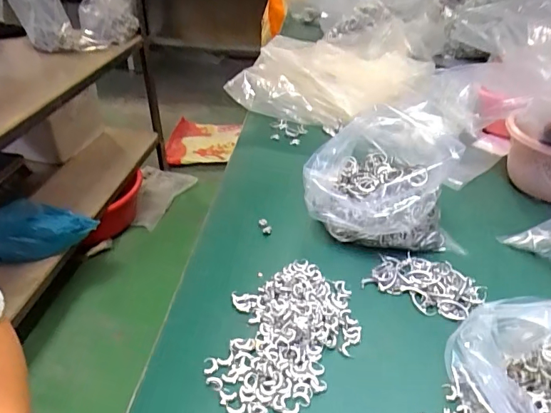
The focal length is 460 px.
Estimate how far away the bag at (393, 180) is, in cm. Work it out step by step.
Endpoints: (305, 163), (456, 163)
Physical size ≈ 17.2 cm
Size in pixels = 456 - 305 = 151 px
Depth = focal length × physical size / size in pixels = 460 × 17.2 / 151 = 52.4 cm
